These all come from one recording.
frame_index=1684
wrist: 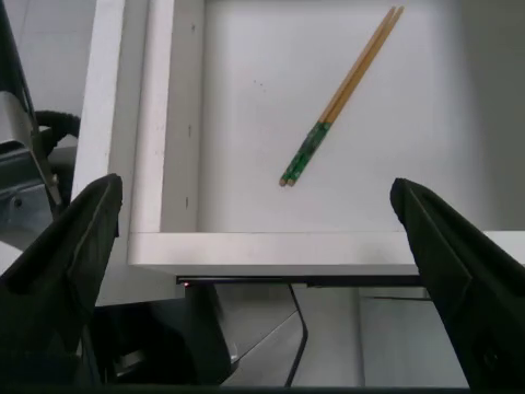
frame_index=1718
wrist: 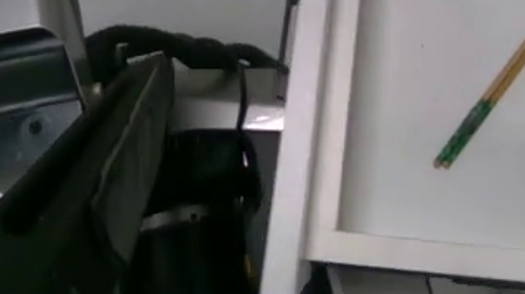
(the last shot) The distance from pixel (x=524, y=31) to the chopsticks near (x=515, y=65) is 3.4cm.
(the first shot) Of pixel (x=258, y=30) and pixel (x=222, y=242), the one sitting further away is pixel (x=258, y=30).
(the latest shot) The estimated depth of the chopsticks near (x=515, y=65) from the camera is 43.6cm.
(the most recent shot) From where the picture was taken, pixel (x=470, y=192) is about 42.8cm away.
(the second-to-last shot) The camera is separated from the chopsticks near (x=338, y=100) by 35.9cm.
